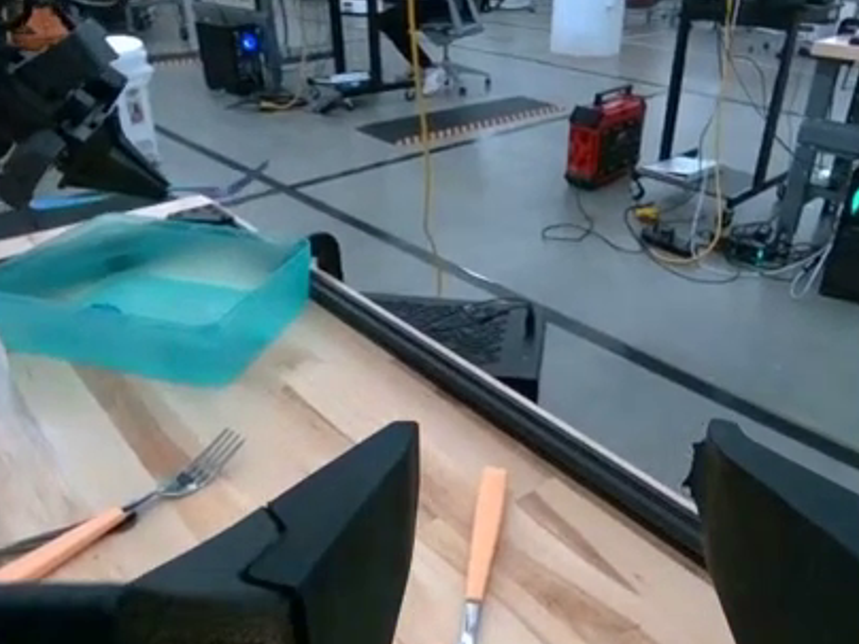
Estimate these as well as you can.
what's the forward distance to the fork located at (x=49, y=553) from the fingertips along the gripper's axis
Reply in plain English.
The fork located at (x=49, y=553) lies ahead of the gripper tips, along the gripper axis, by 25.0 cm.

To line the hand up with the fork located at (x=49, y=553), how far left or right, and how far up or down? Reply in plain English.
To point right at the fork located at (x=49, y=553), I need to shift 28.2 cm left and 21.8 cm down.

